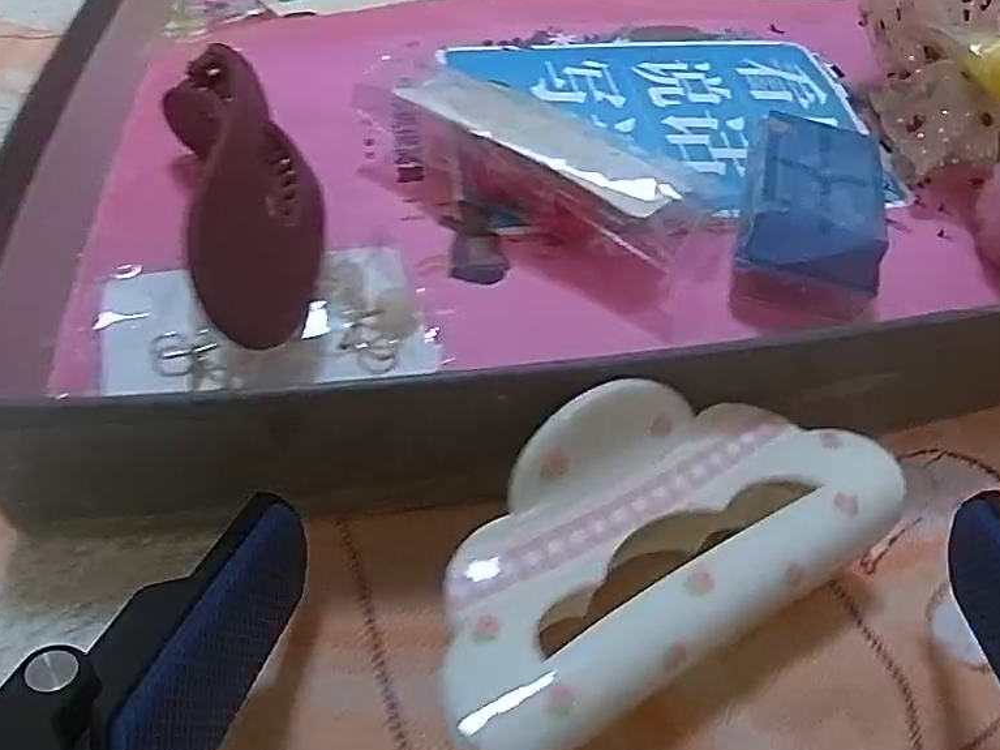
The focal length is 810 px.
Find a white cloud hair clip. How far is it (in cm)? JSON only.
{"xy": [669, 594], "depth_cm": 9.9}
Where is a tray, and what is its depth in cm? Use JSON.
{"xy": [231, 438], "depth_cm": 10.4}
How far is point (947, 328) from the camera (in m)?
0.13
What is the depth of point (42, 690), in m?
0.06
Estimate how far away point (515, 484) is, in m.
0.10
